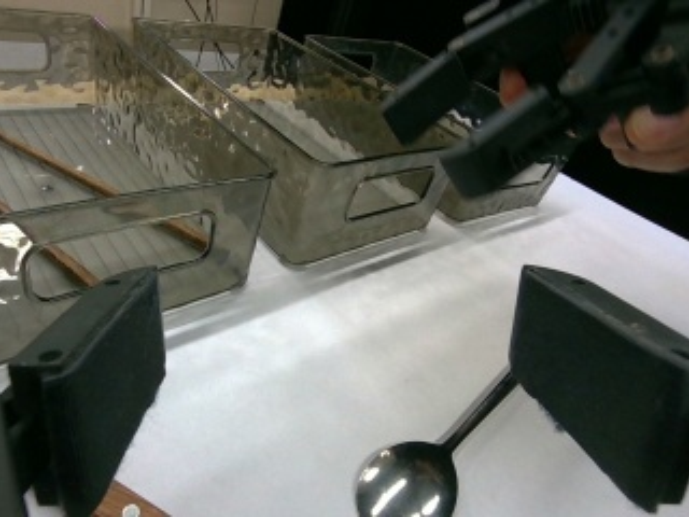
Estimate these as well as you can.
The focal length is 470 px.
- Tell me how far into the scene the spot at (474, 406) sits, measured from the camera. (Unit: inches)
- 10.1 in
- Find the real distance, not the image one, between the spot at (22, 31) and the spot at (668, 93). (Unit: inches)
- 16.0 in
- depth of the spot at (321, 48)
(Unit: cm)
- 48.4 cm
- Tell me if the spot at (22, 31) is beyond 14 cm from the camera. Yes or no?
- yes
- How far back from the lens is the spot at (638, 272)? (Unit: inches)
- 17.6 in
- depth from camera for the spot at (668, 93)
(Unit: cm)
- 15.7 cm
